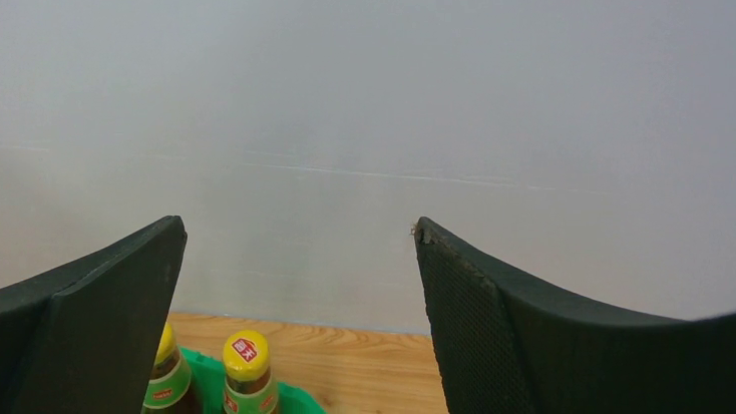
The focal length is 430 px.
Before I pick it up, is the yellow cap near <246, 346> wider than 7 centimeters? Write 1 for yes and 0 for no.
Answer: 0
